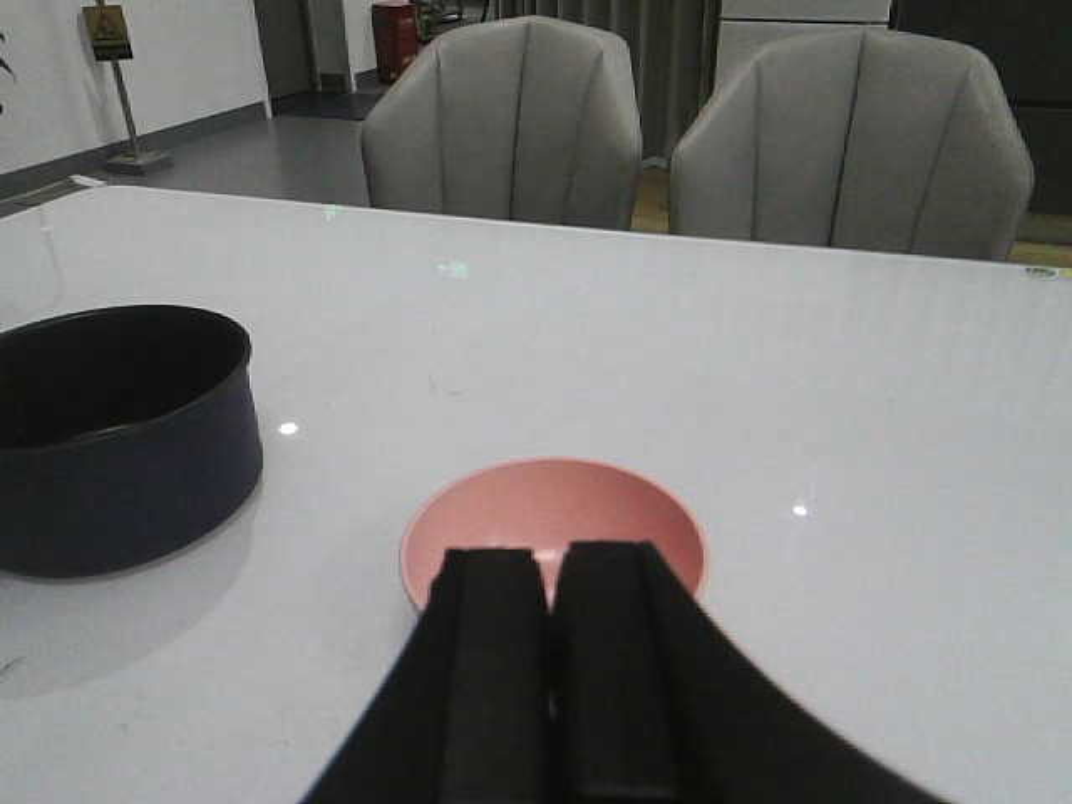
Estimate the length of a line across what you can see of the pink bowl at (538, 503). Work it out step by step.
True span ≈ 13.9 cm
Opposite edges: (404, 537), (695, 521)
Span in pixels = sqrt((695 - 404)^2 + (537 - 521)^2) = 291 px
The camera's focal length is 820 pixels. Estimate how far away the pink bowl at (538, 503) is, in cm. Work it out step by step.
Distance from the camera = focal length * true span / span in pixels = 820 * 13.9 / 291 = 39.2 cm
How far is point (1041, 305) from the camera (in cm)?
73.0
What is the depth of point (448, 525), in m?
0.396
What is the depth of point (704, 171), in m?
1.209
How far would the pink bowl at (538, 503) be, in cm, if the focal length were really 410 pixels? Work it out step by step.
Distance from the camera = focal length * true span / span in pixels = 410 * 13.9 / 291 = 19.6 cm
